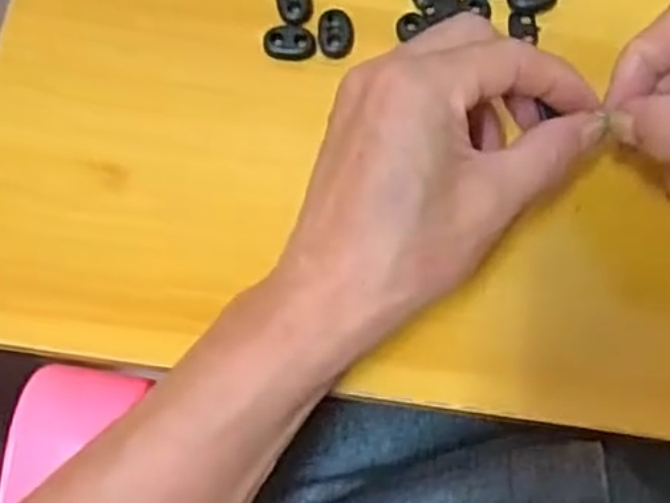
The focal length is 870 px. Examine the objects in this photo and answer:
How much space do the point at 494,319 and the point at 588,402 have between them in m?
0.050

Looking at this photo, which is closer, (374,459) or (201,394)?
(201,394)

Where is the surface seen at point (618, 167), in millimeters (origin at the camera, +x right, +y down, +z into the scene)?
(122, -36, 369)

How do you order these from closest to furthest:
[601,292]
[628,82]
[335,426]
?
1. [628,82]
2. [601,292]
3. [335,426]

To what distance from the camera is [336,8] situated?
0.394 meters

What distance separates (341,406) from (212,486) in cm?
11.7

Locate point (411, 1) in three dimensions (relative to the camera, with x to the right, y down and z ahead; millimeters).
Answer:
(35, -110, 394)

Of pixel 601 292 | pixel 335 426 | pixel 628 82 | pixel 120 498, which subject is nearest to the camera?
pixel 120 498

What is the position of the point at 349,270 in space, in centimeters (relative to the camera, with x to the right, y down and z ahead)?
(0.5, 0.7, 29.3)

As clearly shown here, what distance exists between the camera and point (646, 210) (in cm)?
36.4

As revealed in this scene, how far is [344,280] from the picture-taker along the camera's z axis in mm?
293

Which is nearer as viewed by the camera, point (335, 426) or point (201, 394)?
point (201, 394)

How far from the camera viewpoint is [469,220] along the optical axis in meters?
0.296

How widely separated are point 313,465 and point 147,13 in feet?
0.699

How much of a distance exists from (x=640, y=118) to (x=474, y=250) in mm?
80

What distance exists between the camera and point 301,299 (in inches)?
11.56

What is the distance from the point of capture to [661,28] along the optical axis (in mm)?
313

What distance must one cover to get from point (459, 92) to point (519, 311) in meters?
0.102

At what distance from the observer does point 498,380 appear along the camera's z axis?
341 millimetres

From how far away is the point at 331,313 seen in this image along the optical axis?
292 millimetres

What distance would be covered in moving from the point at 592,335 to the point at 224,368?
155 millimetres

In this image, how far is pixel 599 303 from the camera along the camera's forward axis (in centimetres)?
35.5
